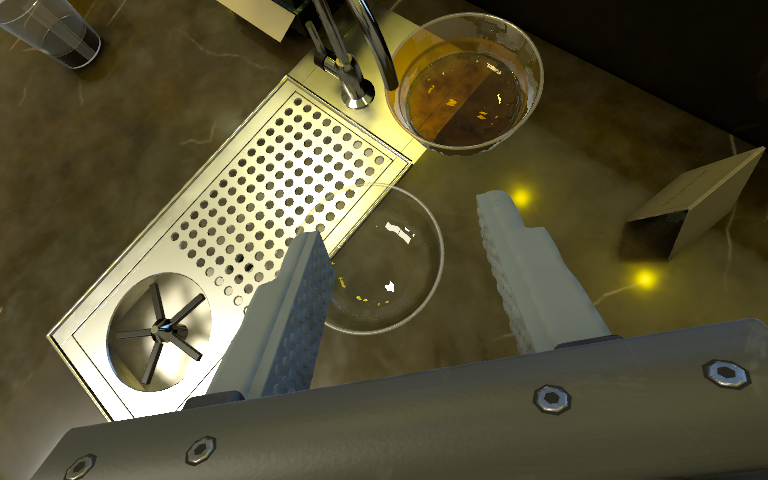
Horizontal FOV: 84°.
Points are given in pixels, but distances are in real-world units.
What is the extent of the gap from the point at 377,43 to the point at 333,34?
0.144 meters

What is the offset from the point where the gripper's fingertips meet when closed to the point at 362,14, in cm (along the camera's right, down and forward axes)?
(-1.9, -13.1, 10.0)

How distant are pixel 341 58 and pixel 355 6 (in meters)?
0.170

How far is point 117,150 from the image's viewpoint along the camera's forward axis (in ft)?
1.726

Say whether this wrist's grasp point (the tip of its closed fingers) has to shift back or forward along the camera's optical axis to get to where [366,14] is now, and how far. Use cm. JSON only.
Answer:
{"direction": "forward", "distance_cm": 10.1}

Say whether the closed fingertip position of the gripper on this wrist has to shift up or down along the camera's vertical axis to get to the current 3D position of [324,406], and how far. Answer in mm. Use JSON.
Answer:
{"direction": "down", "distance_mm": 26}

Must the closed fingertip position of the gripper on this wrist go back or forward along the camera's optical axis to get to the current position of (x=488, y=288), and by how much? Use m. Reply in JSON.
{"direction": "forward", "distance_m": 0.240}

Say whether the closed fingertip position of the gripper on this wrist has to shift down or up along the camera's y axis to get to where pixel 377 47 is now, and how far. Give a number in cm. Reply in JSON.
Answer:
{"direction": "up", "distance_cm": 11.8}

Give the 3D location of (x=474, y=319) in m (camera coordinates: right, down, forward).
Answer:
(0.081, 0.072, 0.387)

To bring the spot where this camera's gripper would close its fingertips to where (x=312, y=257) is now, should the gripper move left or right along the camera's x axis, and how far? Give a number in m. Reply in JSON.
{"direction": "left", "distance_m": 0.029}

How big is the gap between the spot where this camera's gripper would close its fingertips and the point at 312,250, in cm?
3.2

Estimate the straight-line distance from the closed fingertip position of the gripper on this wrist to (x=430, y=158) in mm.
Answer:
303

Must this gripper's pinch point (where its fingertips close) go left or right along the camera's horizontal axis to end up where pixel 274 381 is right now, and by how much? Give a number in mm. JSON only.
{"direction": "left", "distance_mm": 31}

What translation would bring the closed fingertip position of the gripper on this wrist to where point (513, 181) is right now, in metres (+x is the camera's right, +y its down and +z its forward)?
(0.119, -0.055, 0.264)

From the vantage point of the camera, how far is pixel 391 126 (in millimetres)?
459

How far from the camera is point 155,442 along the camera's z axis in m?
0.067

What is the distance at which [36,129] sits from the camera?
1.849ft

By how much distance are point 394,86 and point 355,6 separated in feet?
0.194

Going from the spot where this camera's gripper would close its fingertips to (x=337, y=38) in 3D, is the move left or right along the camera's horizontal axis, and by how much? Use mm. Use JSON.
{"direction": "left", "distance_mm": 49}

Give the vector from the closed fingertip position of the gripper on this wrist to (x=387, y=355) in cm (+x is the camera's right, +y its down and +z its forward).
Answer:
(-0.3, 10.7, 24.0)
